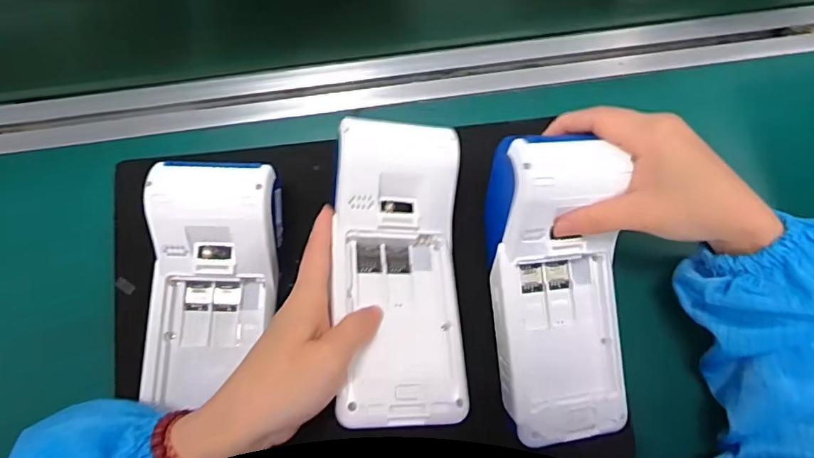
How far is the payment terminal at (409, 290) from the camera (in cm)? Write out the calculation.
Endpoints: (390, 122), (402, 426)
Actual size ≈ 19.0 cm
Size in pixels = √((402 - 390)² + (426 - 122)²) = 304 px
Focal length ≈ 520 px
Distance from the camera = focal length · actual size / size in pixels = 520 · 19.0 / 304 = 32.5 cm
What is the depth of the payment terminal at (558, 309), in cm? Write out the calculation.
Endpoints: (560, 137), (552, 445)
Actual size ≈ 19.3 cm
Size in pixels = √((560 - 552)² + (445 - 137)²) = 308 px
Distance from the camera = focal length · actual size / size in pixels = 520 · 19.3 / 308 = 32.6 cm
